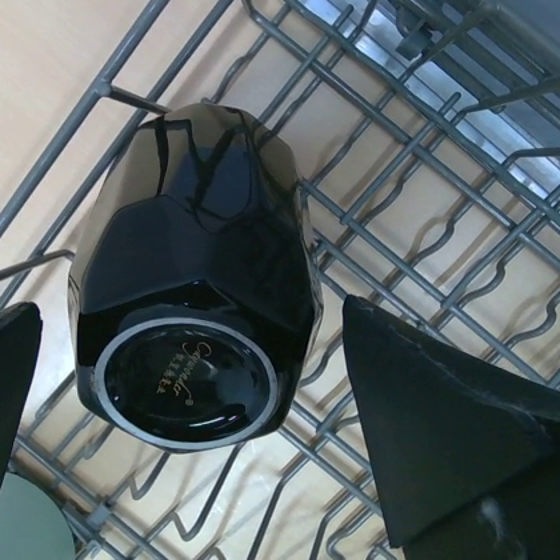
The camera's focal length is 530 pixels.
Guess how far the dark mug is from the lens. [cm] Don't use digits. twelve centimetres
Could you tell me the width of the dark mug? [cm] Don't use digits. seven centimetres
